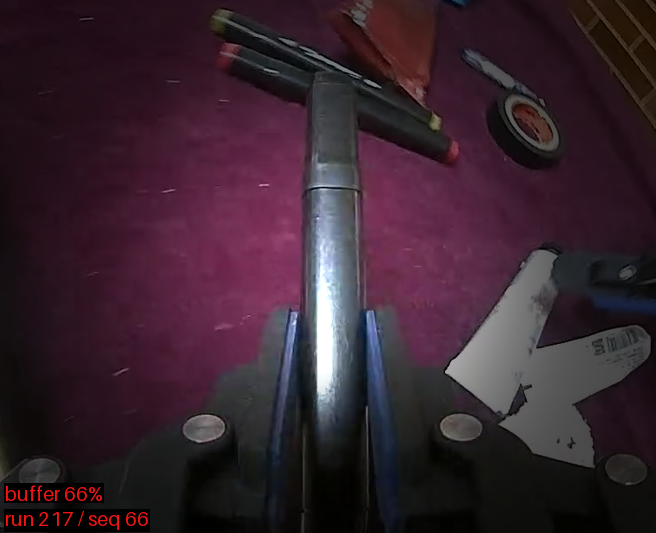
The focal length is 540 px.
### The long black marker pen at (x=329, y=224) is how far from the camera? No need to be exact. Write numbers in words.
twelve centimetres

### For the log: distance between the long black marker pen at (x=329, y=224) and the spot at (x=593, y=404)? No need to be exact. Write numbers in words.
twenty-two centimetres

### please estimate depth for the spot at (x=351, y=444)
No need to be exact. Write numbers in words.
eleven centimetres

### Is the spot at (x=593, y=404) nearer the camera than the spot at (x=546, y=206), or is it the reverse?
the spot at (x=593, y=404)

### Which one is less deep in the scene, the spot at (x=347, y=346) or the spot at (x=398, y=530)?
the spot at (x=398, y=530)

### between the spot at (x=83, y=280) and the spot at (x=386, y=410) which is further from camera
the spot at (x=83, y=280)

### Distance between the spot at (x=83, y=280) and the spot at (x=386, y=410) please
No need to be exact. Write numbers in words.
fifteen centimetres

